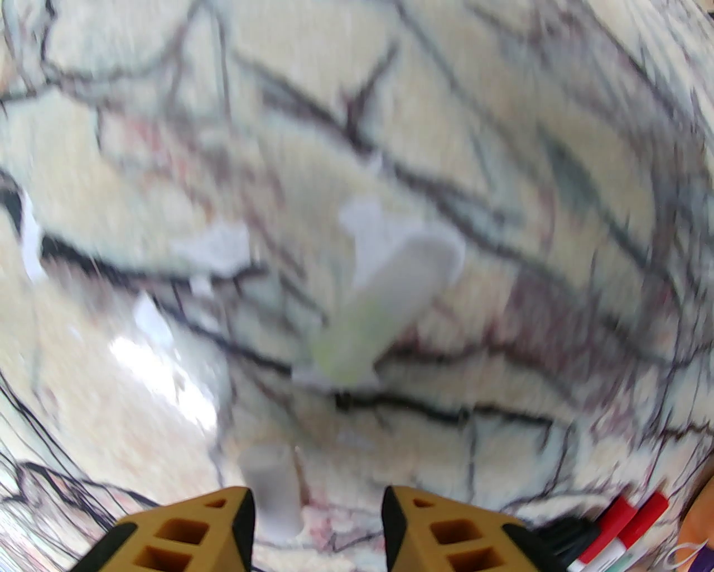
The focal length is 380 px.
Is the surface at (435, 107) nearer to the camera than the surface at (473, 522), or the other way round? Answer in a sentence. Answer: Comparing how far the surface at (473, 522) and the surface at (435, 107) are from the camera, the nearer is the surface at (473, 522).
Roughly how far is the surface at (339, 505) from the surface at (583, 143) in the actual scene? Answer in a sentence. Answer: From the surface at (339, 505) to the surface at (583, 143) it is 14.7 cm.
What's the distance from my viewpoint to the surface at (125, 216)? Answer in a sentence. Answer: Looking through the camera, the surface at (125, 216) is about 9.8 cm away.
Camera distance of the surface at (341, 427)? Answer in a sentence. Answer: The surface at (341, 427) sits 10.6 cm from the camera.
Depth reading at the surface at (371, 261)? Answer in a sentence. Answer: The surface at (371, 261) is at a depth of 9.9 cm.
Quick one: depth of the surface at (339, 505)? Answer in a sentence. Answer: The surface at (339, 505) has a depth from the camera of 11.1 cm.
